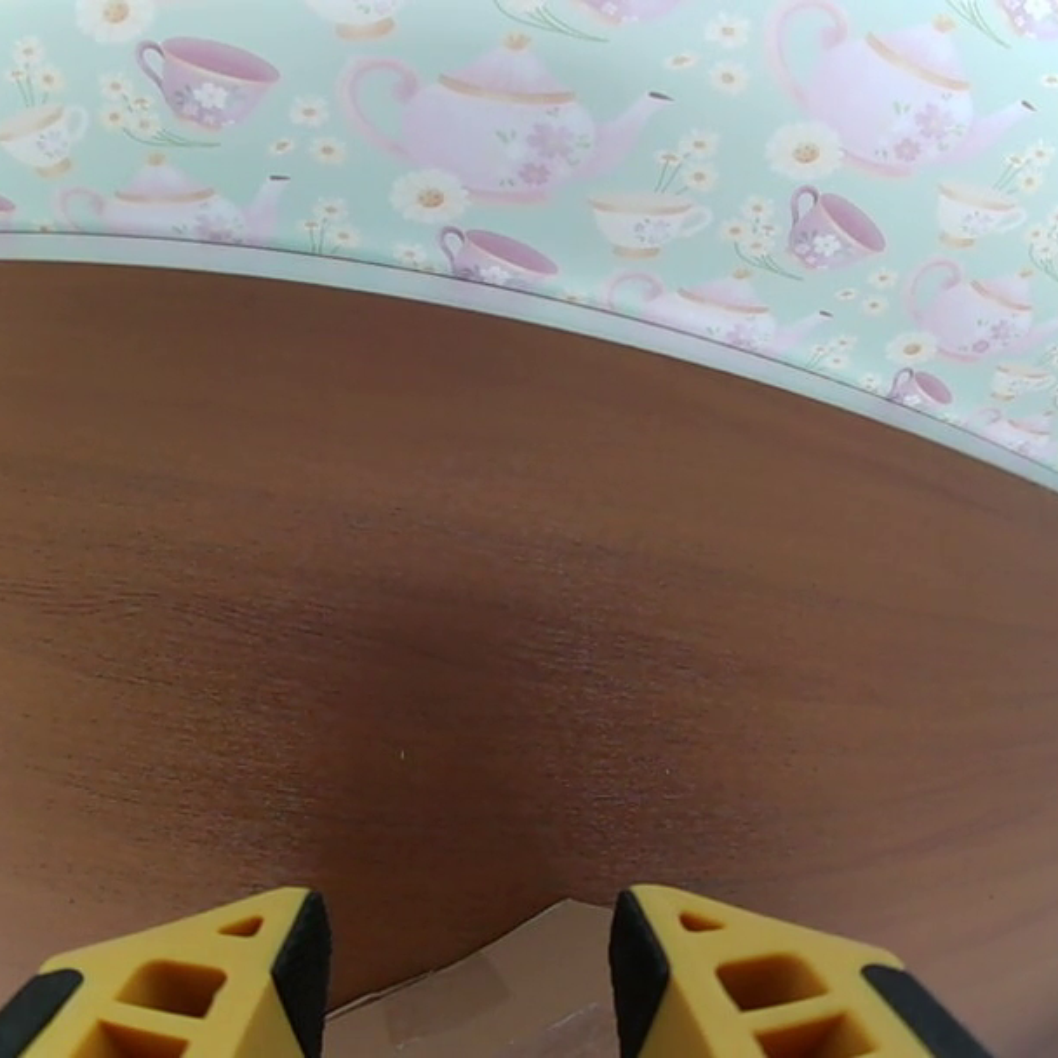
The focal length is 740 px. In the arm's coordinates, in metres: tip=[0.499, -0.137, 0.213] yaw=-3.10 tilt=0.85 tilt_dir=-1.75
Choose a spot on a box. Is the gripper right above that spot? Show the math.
Box: pixel (514, 999)
Spot straight below the gripper: (357, 834)
Gap right in the picture ≈ 0.065 m
Gap up in the picture ≈ -0.075 m
Picture right, in the arm's axes = (cos(yaw), sin(yaw)) = (cos(-3.10), sin(-3.10)) = (-0.999, -0.042)
Picture up, in the arm's axes = (-sin(yaw), cos(yaw)) = (0.042, -0.999)
Move = gap right * picture right + gap up * picture up = 0.065 * (-0.999, -0.042) + (-0.075) * (0.042, -0.999) = (-0.068, 0.072) m
New position = tip + move = (0.499, -0.137) + (-0.068, 0.072) = (0.431, -0.065) m
Distance to move = sqrt((-0.068)^2 + 0.072^2) = 0.099 m
Lined up (within 0.02 m)? 0.099 >= 0.02, so no
